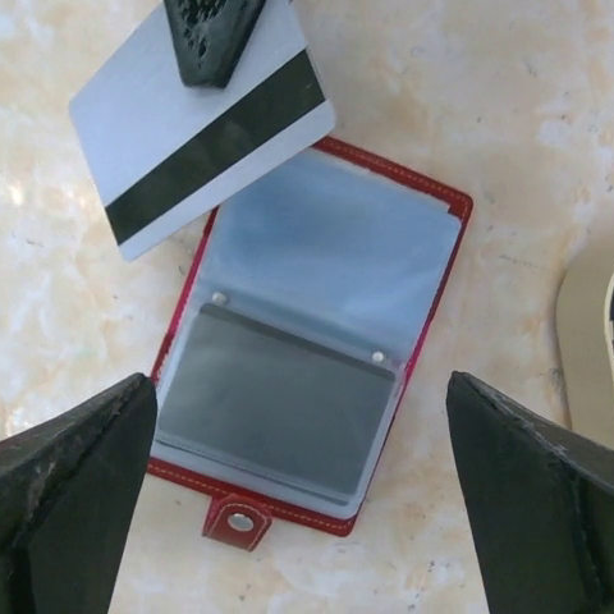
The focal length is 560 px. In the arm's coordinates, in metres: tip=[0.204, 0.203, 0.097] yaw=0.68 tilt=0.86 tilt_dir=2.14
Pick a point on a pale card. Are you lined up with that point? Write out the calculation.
Pale card: pixel (195, 128)
Spot straight below the gripper: (279, 357)
Gap right in the image ≈ -0.028 m
Gap up in the image ≈ 0.067 m
Image right, in the arm's axes = (cos(yaw), sin(yaw)) = (cos(0.68), sin(0.68)) = (0.778, 0.629)
Image up, in the arm's axes = (-sin(yaw), cos(yaw)) = (-0.629, 0.778)
Move = gap right × image right + gap up × image up = -0.028 × (0.778, 0.629) + 0.067 × (-0.629, 0.778) = (-0.064, 0.035) m
Target = tip + move = (0.204, 0.203) + (-0.064, 0.035) = (0.140, 0.238) m
Distance to move = √((-0.064)² + 0.035²) = 0.073 m
Lined up (within 0.02 m)? 0.073 ≥ 0.02, so no
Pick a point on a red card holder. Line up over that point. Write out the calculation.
Red card holder: pixel (316, 346)
Spot straight below the gripper: (279, 357)
Gap right in the image ≈ 0.014 m
Gap up in the image ≈ 0.005 m
Image right, in the arm's axes = (cos(yaw), sin(yaw)) = (cos(0.68), sin(0.68)) = (0.778, 0.629)
Image up, in the arm's axes = (-sin(yaw), cos(yaw)) = (-0.629, 0.778)
Move = gap right × image right + gap up × image up = 0.014 × (0.778, 0.629) + 0.005 × (-0.629, 0.778) = (0.008, 0.013) m
Target = tip + move = (0.204, 0.203) + (0.008, 0.013) = (0.212, 0.216) m
Distance to move = √(0.008² + 0.013²) = 0.015 m
Lined up to begin with (within 0.02 m)? 0.015 < 0.02, so yes
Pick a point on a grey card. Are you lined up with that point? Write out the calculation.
Grey card: pixel (278, 403)
Spot straight below the gripper: (279, 357)
Gap right in the image ≈ -0.001 m
Gap up in the image ≈ -0.019 m
Image right, in the arm's axes = (cos(yaw), sin(yaw)) = (cos(0.68), sin(0.68)) = (0.778, 0.629)
Image up, in the arm's axes = (-sin(yaw), cos(yaw)) = (-0.629, 0.778)
Move = gap right × image right + gap up × image up = -0.001 × (0.778, 0.629) + (-0.019) × (-0.629, 0.778) = (0.011, -0.015) m
Target = tip + move = (0.204, 0.203) + (0.011, -0.015) = (0.215, 0.188) m
Distance to move = √(0.011² + (-0.015)²) = 0.019 m
Lined up (within 0.02 m)? 0.019 < 0.02, so yes
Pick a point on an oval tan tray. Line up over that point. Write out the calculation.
Oval tan tray: pixel (585, 294)
Spot straight below the gripper: (279, 357)
Gap right in the image ≈ 0.120 m
Gap up in the image ≈ 0.026 m
Image right, in the arm's axes = (cos(yaw), sin(yaw)) = (cos(0.68), sin(0.68)) = (0.778, 0.629)
Image up, in the arm's axes = (-sin(yaw), cos(yaw)) = (-0.629, 0.778)
Move = gap right × image right + gap up × image up = 0.120 × (0.778, 0.629) + 0.026 × (-0.629, 0.778) = (0.077, 0.096) m
Target = tip + move = (0.204, 0.203) + (0.077, 0.096) = (0.281, 0.299) m
Distance to move = √(0.077² + 0.096²) = 0.123 m
Lined up to begin with (within 0.02 m)? 0.123 ≥ 0.02, so no
